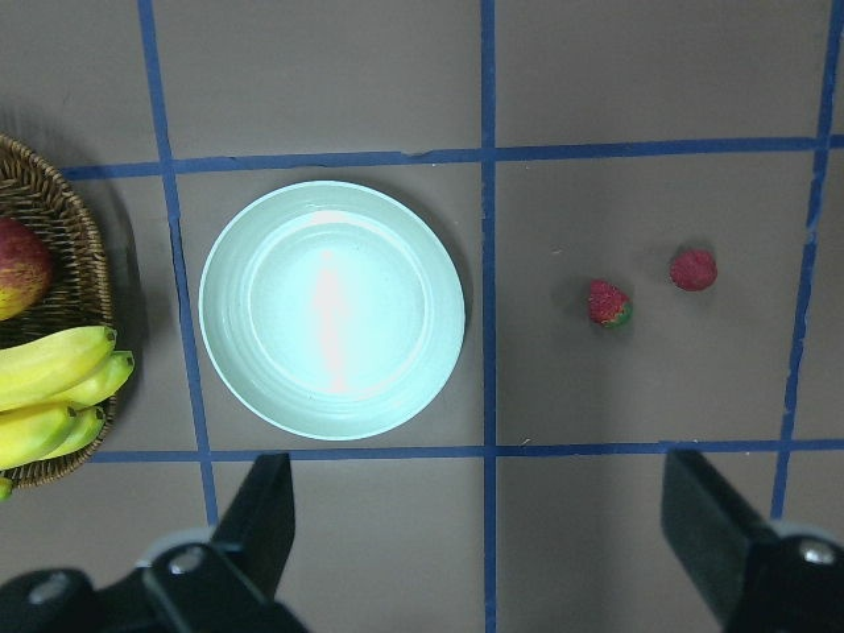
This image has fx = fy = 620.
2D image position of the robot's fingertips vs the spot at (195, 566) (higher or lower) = higher
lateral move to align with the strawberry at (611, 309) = 11.1 cm right
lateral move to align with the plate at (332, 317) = 9.5 cm left
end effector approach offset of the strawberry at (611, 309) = 29.2 cm
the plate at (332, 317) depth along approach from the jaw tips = 31.4 cm
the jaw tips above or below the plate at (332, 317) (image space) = below
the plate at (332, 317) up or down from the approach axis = down
